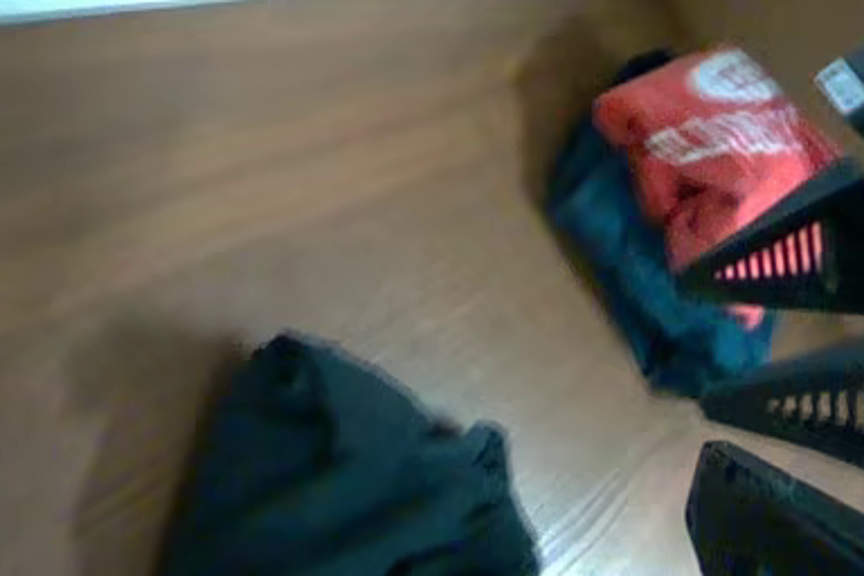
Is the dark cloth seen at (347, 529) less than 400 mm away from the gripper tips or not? Yes.
